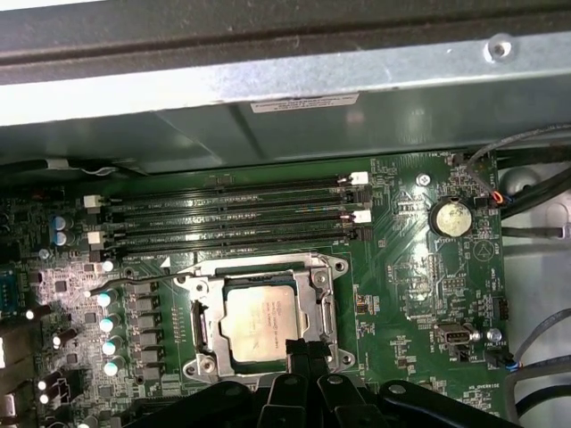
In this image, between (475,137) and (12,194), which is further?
(12,194)

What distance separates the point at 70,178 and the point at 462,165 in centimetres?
22.8

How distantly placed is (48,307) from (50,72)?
0.201 meters

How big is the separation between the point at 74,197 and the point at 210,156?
9.7 centimetres

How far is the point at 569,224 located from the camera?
0.710 feet

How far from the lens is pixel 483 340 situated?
207 mm

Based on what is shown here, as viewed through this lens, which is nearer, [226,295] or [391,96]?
[391,96]

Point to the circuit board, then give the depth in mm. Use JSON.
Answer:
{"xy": [401, 285], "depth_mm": 207}

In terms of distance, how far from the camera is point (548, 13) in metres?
0.056

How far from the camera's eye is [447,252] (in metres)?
0.206

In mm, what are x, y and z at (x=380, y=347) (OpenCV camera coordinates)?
(56, 77, 209)

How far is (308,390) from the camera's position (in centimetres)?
11.0

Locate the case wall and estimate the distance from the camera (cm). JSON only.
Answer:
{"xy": [267, 135], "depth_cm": 13.7}

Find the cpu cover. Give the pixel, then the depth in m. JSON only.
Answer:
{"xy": [324, 304], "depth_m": 0.202}

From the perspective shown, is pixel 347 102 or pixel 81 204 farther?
pixel 81 204

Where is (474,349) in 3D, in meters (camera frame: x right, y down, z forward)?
(0.112, 0.078, 0.207)

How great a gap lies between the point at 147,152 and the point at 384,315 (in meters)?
0.157

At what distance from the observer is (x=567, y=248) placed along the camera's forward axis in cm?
21.8

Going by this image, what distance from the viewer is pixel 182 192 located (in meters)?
0.208

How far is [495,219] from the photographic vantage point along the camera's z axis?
0.672ft
